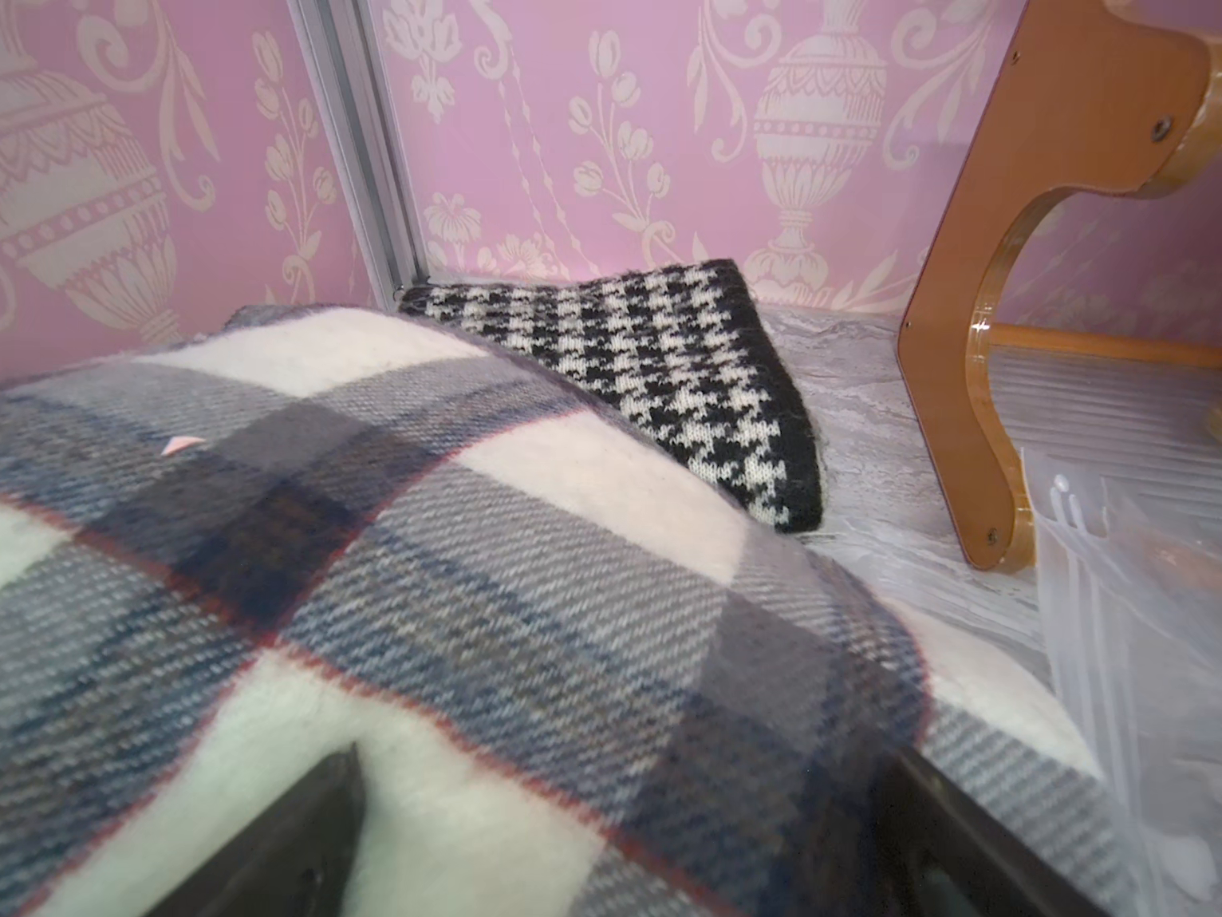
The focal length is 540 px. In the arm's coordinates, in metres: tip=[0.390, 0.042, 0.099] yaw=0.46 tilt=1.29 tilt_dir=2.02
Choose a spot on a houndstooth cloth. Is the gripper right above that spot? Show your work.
Houndstooth cloth: pixel (656, 337)
Going straight down, the gripper lands at: (608, 902)
Error right in the picture: about 0.019 m
Error up in the picture: about 0.221 m
Picture right, in the arm's axes = (cos(yaw), sin(yaw)) = (cos(0.46), sin(0.46)) = (0.896, 0.444)
Picture up, in the arm's axes = (-sin(yaw), cos(yaw)) = (-0.444, 0.896)
Move = error right * picture right + error up * picture up = 0.019 * (0.896, 0.444) + 0.221 * (-0.444, 0.896) = (-0.081, 0.206) m
Goal = tip + move = (0.390, 0.042) + (-0.081, 0.206) = (0.309, 0.248) m
Distance to move = sqrt((-0.081)^2 + 0.206^2) = 0.221 m
Lined up (within 0.02 m)? 0.221 >= 0.02, so no
